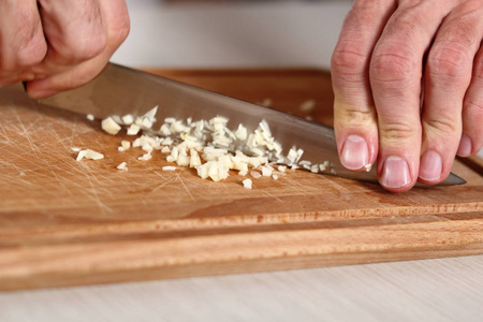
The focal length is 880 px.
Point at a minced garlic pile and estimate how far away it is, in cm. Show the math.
Location: (209, 146)
Opposite edges: (102, 127), (330, 167)
Size in pixels = sqrt((330 - 102)^2 + (167 - 127)^2) = 231 px
Physical size: about 9.7 cm
Depth = focal length * physical size / size in pixels = 880 * 9.7 / 231 = 37.0 cm
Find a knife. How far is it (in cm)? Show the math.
Location: (205, 105)
Opposite edges: (44, 99), (463, 179)
Size in pixels = sqrt((463 - 44)^2 + (179 - 99)^2) = 427 px
Physical size: about 18.6 cm
Depth = focal length * physical size / size in pixels = 880 * 18.6 / 427 = 38.3 cm
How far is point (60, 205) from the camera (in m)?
0.309
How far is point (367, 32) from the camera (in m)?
0.348
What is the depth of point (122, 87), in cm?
39.0
